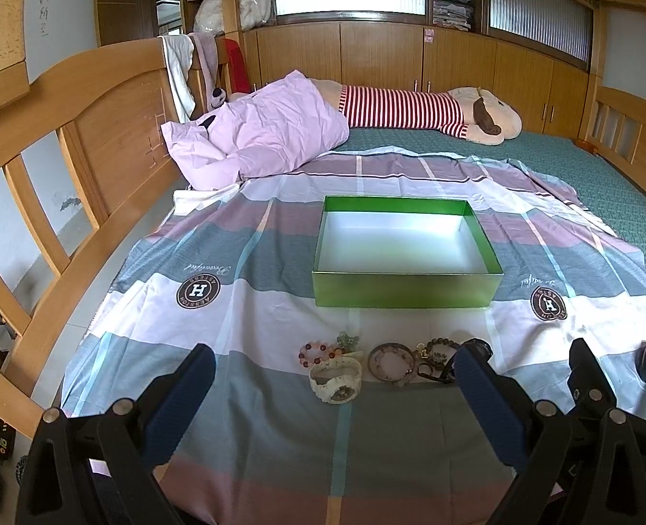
the point at [466, 361] range from camera - 3.9 in
the point at [320, 298] rearward offset from the point at [294, 396] - 3.6 in
Distance (the point at [184, 484], the point at [93, 153]) - 23.4 in
point-to-point distance the point at [320, 298]–the point at [466, 361] - 12.9 in
extra camera distance the point at [93, 153] compared to the point at [184, 484] - 7.9 in
the point at [430, 480] observed depth - 9.2 in
distance between the point at [388, 53] and the point at [294, 396] - 53.5 in
